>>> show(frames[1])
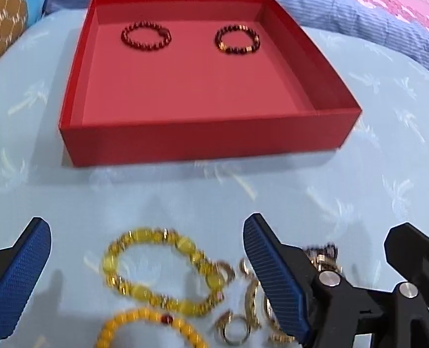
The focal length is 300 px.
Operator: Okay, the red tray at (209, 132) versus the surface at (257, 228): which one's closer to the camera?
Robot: the surface at (257, 228)
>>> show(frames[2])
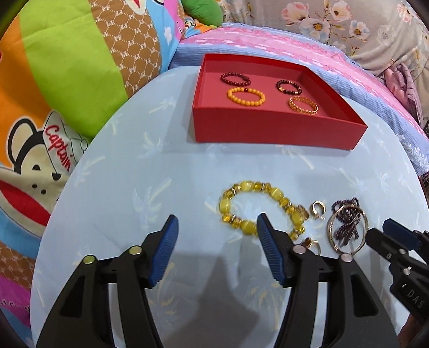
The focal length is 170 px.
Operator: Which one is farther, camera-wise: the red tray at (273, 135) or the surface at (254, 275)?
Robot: the red tray at (273, 135)
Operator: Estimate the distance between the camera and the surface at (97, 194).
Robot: 15.2 cm
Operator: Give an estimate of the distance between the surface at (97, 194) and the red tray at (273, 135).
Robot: 20.9 cm
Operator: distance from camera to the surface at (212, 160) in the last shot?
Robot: 18.2 cm
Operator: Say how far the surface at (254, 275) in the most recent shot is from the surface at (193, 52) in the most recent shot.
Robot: 51.8 cm
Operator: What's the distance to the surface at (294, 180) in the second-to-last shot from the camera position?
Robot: 24.6 cm
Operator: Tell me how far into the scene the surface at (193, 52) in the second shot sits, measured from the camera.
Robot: 39.3 cm
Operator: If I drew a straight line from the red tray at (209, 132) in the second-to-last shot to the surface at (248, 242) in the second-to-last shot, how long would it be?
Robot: 11.3 cm
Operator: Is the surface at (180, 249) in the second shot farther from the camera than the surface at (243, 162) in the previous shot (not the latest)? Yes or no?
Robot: no
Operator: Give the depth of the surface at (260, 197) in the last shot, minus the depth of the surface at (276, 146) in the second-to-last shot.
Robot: -8.7 cm
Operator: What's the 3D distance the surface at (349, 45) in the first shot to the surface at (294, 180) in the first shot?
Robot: 28.7 cm
